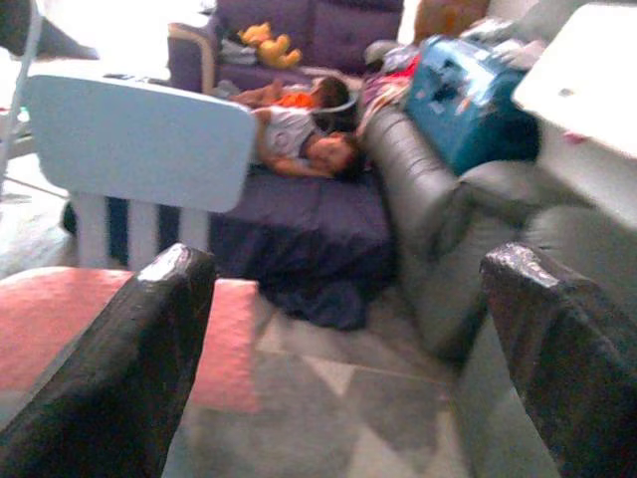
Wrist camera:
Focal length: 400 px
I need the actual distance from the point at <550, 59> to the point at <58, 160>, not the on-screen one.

87.2 cm

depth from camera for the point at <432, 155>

109.1 cm

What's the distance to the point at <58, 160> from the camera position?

64.8 cm

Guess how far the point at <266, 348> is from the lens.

102.1 cm

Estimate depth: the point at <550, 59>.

73.3 cm

